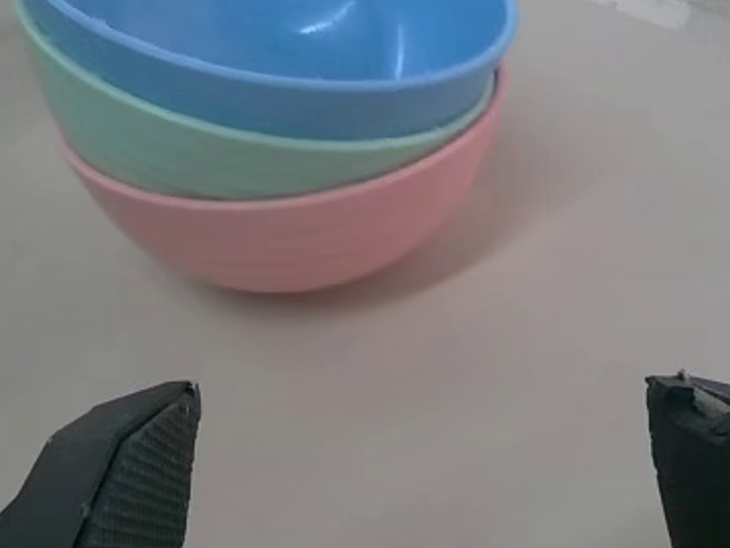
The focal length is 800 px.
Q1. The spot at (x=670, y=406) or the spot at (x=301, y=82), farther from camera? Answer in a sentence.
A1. Between the spot at (x=670, y=406) and the spot at (x=301, y=82), the object deeper in the scene is the spot at (x=301, y=82).

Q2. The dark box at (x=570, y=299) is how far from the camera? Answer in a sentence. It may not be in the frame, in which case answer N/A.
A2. N/A

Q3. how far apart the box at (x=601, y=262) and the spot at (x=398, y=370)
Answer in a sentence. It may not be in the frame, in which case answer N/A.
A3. N/A

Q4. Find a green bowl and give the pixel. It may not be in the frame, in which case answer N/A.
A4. (x=234, y=145)

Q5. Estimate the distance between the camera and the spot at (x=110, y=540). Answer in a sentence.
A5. Seen from the camera, the spot at (x=110, y=540) lies at a depth of 68 mm.

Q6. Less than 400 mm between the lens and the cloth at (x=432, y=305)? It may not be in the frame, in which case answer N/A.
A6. N/A

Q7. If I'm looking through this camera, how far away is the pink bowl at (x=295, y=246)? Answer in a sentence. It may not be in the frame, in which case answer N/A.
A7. The pink bowl at (x=295, y=246) appears at a camera distance of 202 mm.

